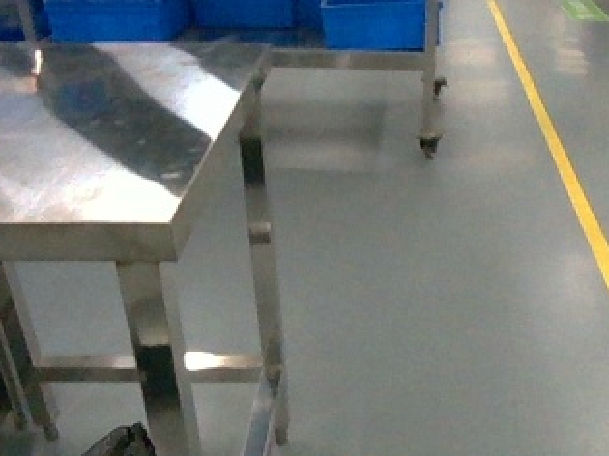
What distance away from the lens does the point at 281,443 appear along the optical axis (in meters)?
1.54

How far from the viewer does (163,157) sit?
797 mm

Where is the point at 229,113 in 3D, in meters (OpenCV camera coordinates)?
(-0.085, -0.131, 0.924)

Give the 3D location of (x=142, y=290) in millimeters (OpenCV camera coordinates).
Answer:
(-140, 56, 693)

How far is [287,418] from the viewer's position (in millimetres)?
1541

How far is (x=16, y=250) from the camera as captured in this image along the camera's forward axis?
672mm

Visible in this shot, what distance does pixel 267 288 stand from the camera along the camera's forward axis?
1.37 m

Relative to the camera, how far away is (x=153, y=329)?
0.71 m

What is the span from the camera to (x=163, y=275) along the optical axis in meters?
0.69

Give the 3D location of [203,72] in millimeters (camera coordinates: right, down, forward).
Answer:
(-132, -207, 1080)

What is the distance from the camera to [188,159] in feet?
2.59

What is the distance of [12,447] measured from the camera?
1.58m
